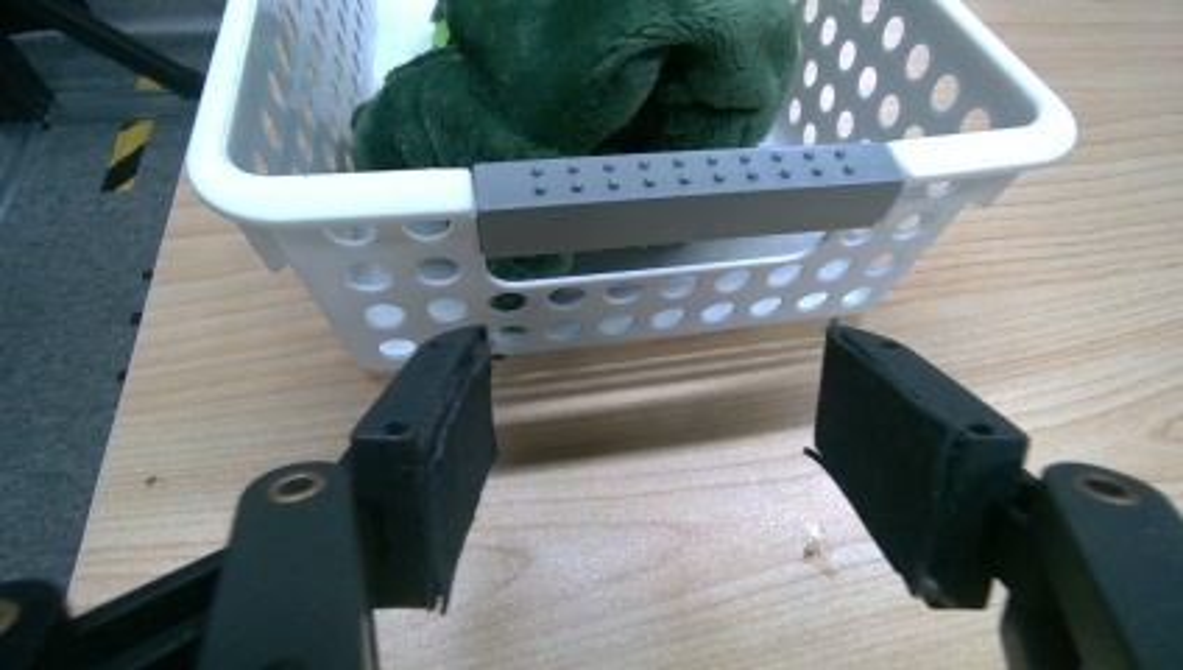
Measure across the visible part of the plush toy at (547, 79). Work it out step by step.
True span ≈ 10.3 cm
Opposite edges: (386, 86), (790, 70)
Span in the image = √((790 - 386)² + (86 - 70)²) = 404 px
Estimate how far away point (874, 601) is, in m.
0.141
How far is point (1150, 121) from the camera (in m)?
0.261
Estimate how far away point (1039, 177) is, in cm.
23.5
